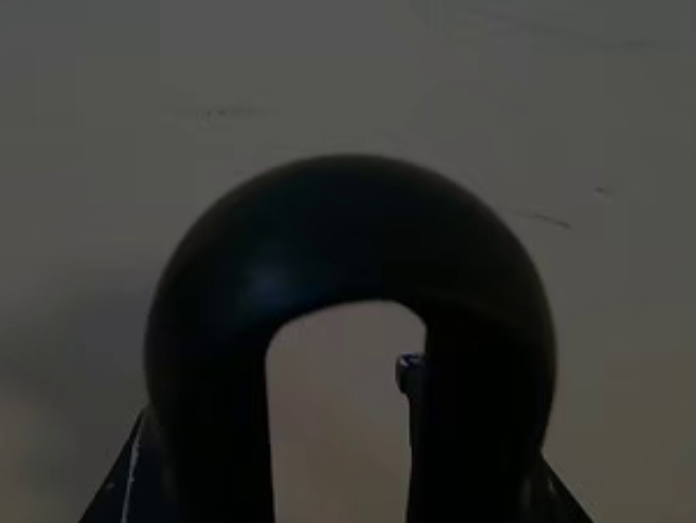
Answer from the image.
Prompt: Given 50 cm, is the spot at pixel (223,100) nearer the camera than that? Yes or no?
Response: Yes.

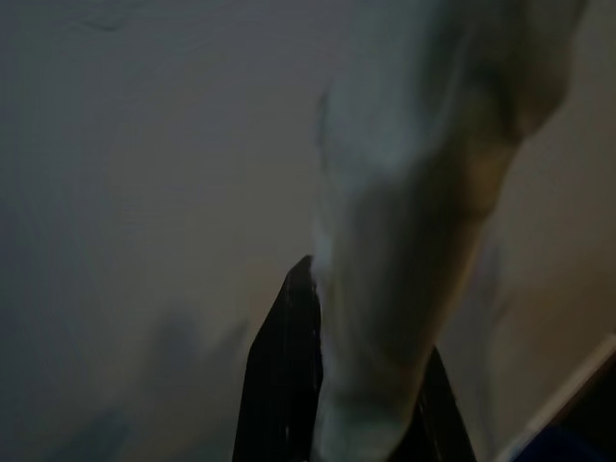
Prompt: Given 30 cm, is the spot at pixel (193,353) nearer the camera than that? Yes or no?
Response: Yes.

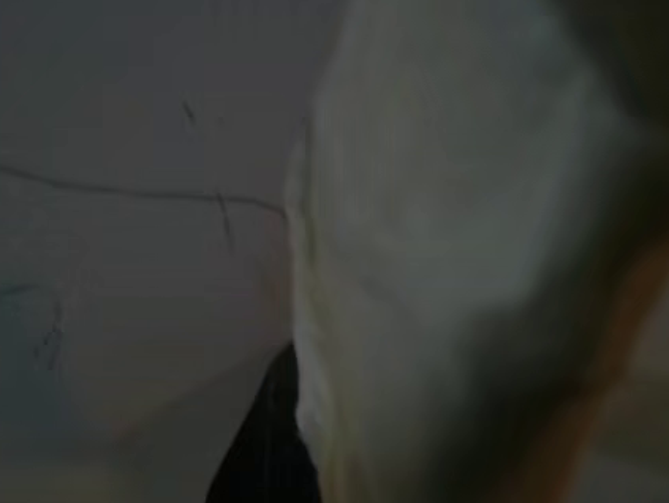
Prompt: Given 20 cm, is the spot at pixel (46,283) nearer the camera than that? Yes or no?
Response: Yes.

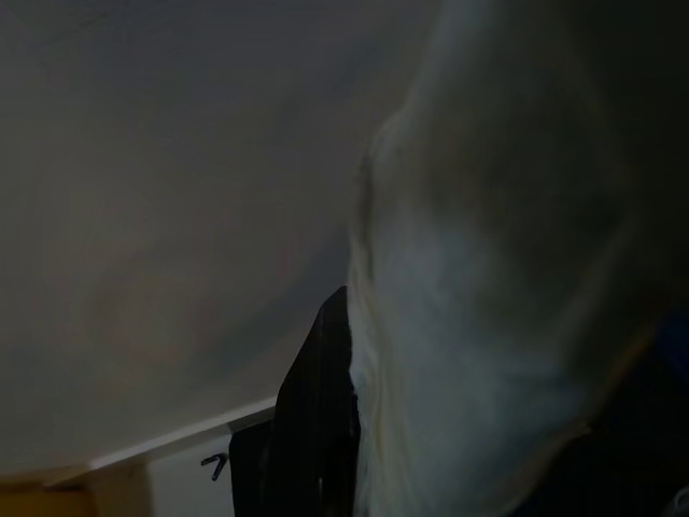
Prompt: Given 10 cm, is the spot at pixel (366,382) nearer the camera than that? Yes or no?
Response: Yes.

